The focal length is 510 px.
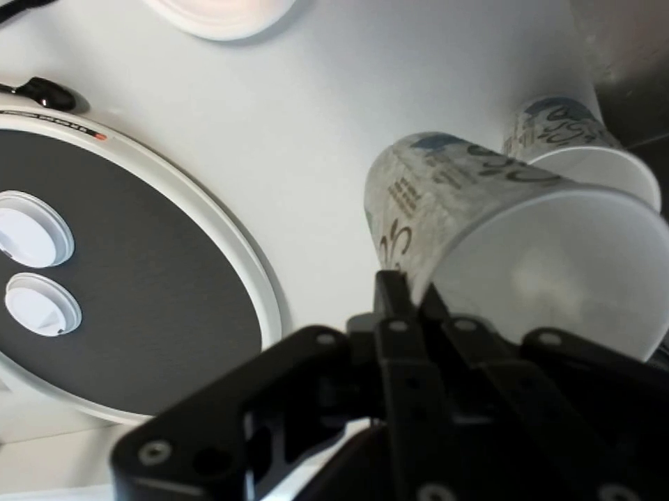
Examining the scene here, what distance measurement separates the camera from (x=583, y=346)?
0.121 m

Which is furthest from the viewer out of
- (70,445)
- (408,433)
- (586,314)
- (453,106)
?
(70,445)

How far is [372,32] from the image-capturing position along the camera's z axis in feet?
1.212

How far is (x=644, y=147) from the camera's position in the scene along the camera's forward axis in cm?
54.4

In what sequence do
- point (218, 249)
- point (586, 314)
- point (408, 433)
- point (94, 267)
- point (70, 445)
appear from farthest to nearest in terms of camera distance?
point (70, 445) → point (94, 267) → point (218, 249) → point (586, 314) → point (408, 433)

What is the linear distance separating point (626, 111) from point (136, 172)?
48.3 centimetres

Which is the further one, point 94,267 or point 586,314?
point 94,267

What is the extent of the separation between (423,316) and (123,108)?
398 millimetres

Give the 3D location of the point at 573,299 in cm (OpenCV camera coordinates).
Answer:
(8.5, 1.8, 18.7)

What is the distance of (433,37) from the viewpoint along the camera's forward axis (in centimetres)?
36.4

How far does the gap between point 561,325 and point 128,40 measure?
1.262 feet

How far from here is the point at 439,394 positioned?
96 mm

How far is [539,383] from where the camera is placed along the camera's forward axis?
0.328ft

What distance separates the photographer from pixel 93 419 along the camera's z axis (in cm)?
81.5

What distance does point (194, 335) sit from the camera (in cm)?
59.2

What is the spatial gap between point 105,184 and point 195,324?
0.620ft

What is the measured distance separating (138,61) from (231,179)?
0.407ft

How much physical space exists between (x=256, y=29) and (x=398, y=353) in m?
0.326

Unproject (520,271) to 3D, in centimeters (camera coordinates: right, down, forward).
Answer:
(7.0, 0.8, 19.7)

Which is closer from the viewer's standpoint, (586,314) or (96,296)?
(586,314)

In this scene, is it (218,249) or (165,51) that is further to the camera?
(218,249)

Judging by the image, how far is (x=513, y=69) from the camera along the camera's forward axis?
367mm

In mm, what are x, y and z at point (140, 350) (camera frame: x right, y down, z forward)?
(-245, 126, 633)
